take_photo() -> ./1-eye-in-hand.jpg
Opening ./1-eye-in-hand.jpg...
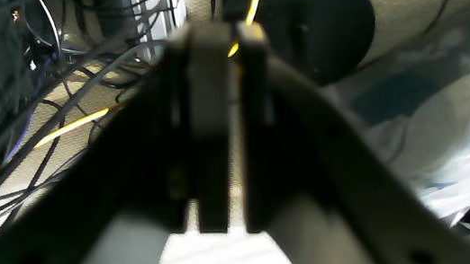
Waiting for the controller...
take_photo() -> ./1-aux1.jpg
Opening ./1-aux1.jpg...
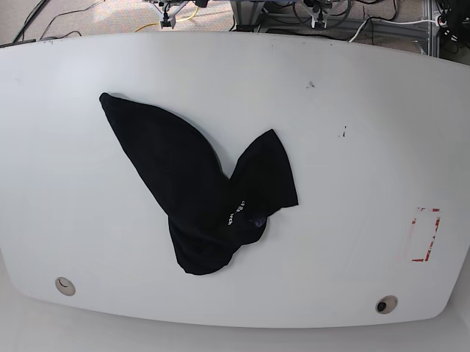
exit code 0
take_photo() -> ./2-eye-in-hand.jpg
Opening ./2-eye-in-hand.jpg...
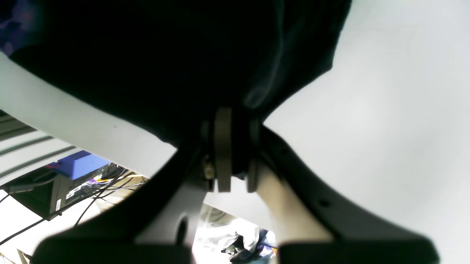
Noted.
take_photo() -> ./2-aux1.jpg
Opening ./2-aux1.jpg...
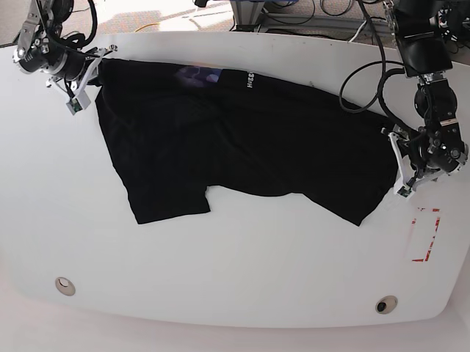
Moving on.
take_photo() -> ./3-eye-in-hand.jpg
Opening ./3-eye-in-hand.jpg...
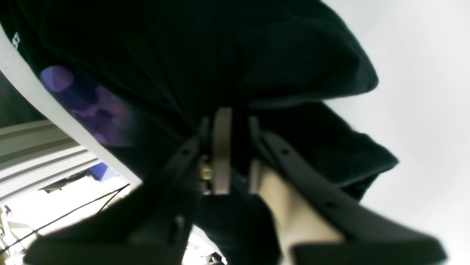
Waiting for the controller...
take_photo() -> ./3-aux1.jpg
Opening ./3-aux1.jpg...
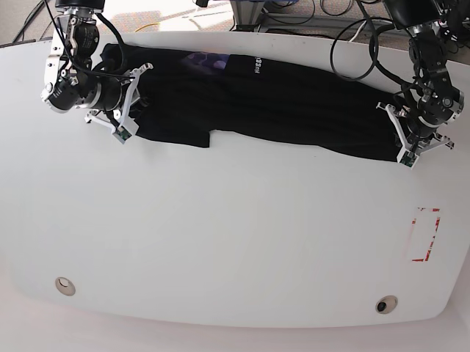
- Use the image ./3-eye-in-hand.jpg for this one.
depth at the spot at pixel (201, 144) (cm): 9
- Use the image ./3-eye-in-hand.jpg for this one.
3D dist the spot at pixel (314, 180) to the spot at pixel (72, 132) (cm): 25
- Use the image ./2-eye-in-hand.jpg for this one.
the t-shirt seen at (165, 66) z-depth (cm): 13
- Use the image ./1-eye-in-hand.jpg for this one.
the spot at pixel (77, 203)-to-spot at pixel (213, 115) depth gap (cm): 2
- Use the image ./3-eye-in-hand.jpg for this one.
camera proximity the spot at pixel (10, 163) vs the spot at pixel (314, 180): spot at pixel (314, 180)
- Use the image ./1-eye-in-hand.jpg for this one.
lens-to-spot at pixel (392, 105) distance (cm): 69
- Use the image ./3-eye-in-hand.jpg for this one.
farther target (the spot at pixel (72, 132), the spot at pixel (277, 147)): spot at pixel (72, 132)
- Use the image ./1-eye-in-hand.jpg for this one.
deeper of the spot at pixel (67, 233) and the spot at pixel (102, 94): spot at pixel (102, 94)
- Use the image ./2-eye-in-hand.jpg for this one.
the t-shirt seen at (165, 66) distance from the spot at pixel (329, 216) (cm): 12
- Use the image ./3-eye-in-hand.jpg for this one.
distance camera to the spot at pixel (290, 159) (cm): 8
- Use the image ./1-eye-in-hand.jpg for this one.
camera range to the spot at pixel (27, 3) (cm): 63
